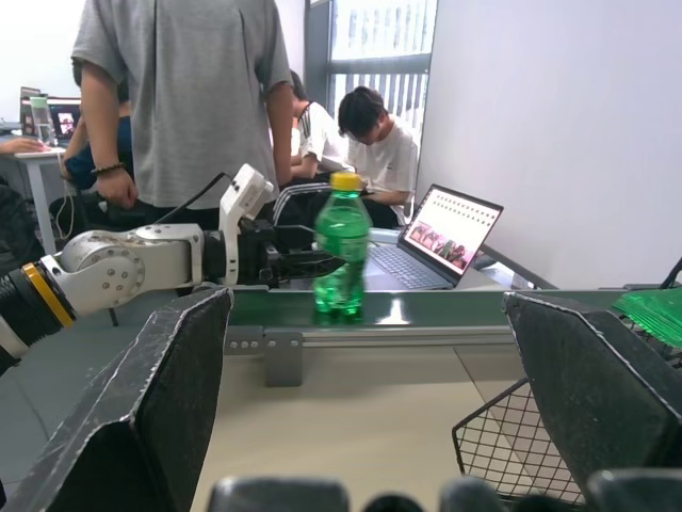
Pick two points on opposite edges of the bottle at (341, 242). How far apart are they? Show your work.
True span ≈ 15.5 cm
Edges: (340, 311), (344, 173)
Apparent span = √((344 − 340)² + (311 − 173)²) = 138 px
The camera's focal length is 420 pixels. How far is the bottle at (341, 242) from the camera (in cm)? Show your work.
Distance from the camera = focal length × true span / apparent span = 420 × 15.5 / 138 = 47.2 cm
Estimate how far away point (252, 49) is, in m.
1.020
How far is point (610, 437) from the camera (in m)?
0.068
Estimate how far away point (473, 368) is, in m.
0.501
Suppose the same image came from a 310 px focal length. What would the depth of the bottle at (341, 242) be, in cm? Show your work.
Distance from the camera = focal length × true span / apparent span = 310 × 15.5 / 138 = 34.8 cm
